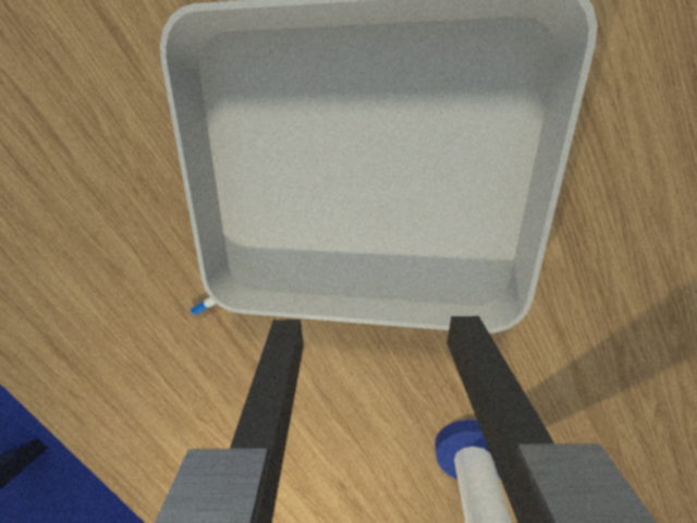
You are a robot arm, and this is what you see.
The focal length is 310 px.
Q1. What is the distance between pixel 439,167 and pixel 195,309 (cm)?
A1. 32 cm

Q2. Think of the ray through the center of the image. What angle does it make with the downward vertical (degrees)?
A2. 23°

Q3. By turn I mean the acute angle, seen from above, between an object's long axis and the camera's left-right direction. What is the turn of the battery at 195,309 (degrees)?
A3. 31°

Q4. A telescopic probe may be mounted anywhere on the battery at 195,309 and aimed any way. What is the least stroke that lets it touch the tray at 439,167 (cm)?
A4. 3 cm

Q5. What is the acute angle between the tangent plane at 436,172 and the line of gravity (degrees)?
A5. 90°

